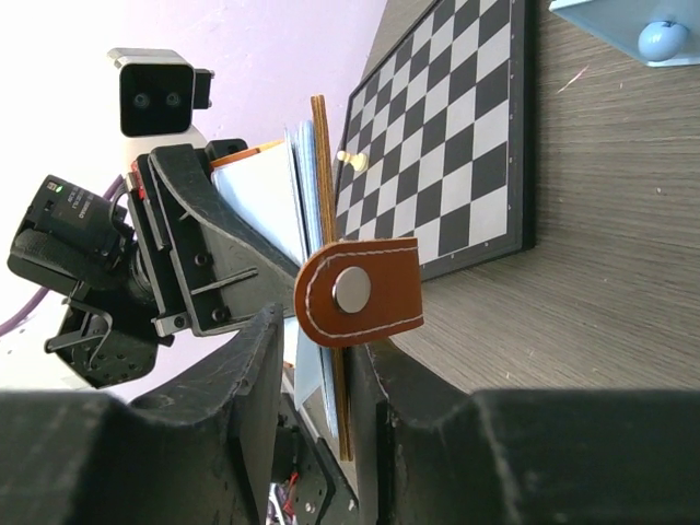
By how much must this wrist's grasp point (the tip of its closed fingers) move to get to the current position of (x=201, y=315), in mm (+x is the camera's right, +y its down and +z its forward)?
(-64, 10, 87)

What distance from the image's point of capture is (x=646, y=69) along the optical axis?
27.8 cm

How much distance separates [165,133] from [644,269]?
0.269 metres

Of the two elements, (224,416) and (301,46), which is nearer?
(224,416)

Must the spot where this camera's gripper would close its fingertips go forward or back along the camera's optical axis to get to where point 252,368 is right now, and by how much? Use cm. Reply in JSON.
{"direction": "back", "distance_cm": 5.5}

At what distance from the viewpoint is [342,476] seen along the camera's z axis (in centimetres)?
45.8

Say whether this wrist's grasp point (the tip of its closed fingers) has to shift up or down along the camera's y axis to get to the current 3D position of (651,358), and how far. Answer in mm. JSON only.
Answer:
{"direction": "down", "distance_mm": 29}

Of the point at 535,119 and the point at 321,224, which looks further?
the point at 535,119

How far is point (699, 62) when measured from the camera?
0.822 ft

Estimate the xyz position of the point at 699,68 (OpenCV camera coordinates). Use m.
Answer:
(0.179, -0.100, 0.252)

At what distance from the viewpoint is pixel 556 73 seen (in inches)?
13.53

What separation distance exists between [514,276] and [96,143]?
60.5 centimetres

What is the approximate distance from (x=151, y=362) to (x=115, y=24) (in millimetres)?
526

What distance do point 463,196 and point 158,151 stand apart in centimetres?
22.8

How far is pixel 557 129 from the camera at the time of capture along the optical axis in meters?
0.328

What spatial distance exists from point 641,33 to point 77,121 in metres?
0.668

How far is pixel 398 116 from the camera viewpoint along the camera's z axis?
50.5cm

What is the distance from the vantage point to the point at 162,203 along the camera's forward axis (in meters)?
0.235

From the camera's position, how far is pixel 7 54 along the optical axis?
592 millimetres

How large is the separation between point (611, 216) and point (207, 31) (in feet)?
2.032

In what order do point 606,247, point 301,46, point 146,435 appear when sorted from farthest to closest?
point 301,46 → point 606,247 → point 146,435

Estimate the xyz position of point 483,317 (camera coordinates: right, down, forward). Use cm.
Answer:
(9.5, 4.0, 34.4)

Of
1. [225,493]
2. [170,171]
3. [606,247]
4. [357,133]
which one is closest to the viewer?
[225,493]

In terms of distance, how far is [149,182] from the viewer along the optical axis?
0.781 feet

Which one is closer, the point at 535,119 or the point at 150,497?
the point at 150,497

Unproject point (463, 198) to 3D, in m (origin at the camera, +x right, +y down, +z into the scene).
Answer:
(0.086, -0.049, 0.367)

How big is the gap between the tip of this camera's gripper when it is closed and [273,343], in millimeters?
31
